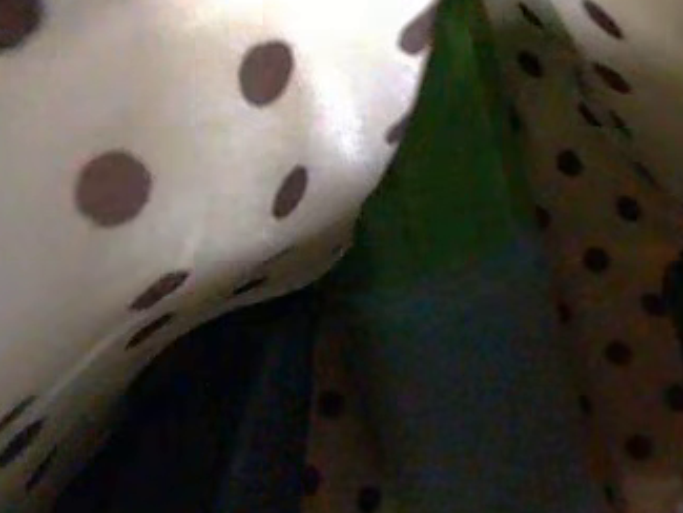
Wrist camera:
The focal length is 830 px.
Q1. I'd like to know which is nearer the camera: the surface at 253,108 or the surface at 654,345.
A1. The surface at 253,108

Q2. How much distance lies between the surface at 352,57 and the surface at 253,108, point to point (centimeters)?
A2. Roughly 0.8 cm

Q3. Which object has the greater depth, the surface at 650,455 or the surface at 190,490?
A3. The surface at 650,455

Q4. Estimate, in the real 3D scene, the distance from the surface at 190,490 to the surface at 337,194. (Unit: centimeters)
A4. Roughly 2.7 cm

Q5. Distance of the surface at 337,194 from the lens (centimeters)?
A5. Roughly 7.5 cm

